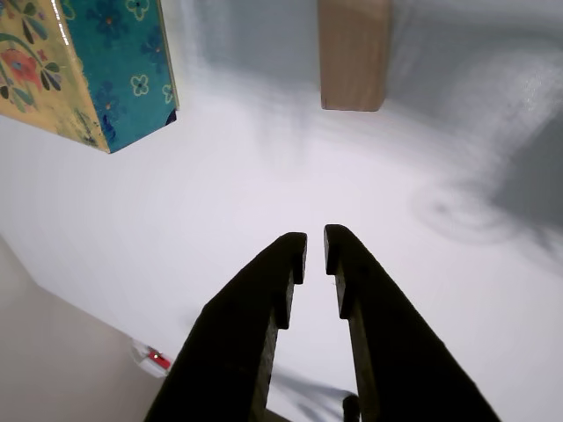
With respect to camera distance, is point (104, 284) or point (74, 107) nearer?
point (74, 107)

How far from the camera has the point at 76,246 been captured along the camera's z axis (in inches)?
16.07

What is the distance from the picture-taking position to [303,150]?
0.735 ft

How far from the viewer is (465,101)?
7.13 inches

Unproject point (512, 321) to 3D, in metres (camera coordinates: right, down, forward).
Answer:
(0.098, 0.057, 0.219)

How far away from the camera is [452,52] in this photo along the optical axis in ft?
0.572

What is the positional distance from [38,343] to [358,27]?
631mm

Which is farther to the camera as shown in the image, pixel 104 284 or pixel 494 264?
pixel 104 284

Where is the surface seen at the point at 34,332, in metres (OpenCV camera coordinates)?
(-0.409, 0.182, 0.564)

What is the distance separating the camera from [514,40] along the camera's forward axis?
16.1 centimetres

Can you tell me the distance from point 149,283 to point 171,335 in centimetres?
7.5

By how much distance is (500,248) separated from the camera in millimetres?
203

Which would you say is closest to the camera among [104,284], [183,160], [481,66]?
[481,66]

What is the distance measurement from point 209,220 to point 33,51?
0.155 meters

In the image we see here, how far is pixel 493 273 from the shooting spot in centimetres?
21.1

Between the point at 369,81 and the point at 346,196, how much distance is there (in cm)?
6.3

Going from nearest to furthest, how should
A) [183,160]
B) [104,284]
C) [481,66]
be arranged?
1. [481,66]
2. [183,160]
3. [104,284]

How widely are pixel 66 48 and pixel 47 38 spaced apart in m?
0.012

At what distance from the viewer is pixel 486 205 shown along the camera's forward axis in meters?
0.197

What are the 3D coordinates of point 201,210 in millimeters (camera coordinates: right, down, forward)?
(-68, 2, 282)

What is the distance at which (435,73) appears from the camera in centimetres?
18.1

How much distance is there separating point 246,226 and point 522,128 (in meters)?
0.160
